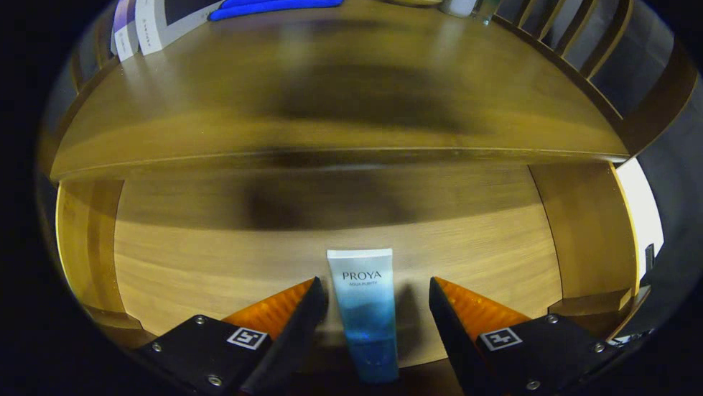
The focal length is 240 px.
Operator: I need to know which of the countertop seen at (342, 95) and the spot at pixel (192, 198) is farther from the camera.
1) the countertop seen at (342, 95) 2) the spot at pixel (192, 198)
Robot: 2
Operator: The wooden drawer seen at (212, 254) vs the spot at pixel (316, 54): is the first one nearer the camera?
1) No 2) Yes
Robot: 1
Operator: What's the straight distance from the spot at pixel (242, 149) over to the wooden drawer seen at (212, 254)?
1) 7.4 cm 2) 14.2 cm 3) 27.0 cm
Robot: 2
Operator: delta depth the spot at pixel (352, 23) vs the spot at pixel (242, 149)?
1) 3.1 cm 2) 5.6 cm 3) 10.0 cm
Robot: 2
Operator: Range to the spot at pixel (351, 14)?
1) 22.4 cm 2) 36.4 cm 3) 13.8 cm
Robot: 3
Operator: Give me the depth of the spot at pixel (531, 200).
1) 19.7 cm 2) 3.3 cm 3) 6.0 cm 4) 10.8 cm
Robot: 1
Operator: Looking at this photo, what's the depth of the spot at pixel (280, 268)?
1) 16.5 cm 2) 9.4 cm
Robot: 1
